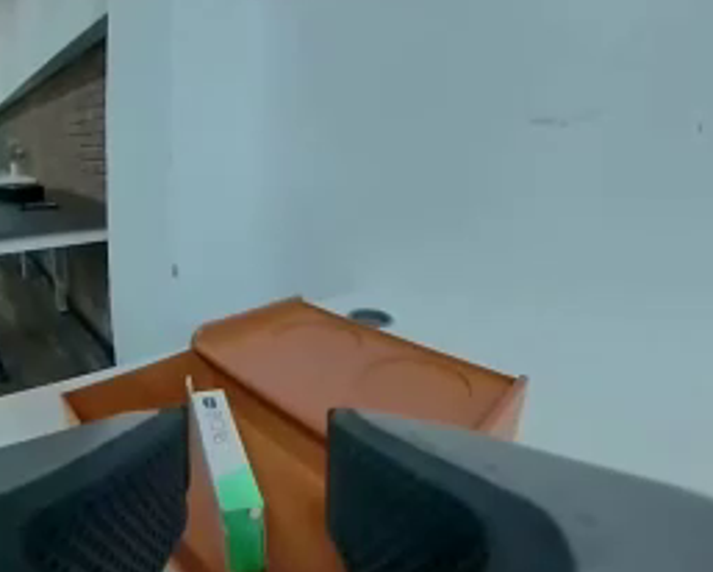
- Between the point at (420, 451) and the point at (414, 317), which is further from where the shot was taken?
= point at (414, 317)
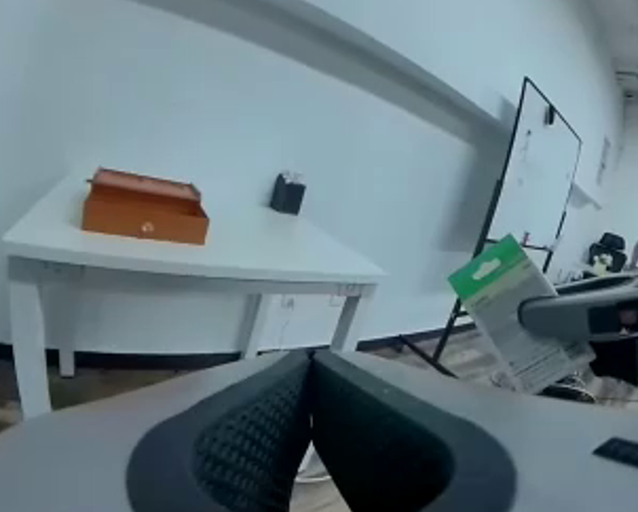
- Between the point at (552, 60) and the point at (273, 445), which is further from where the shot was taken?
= point at (552, 60)
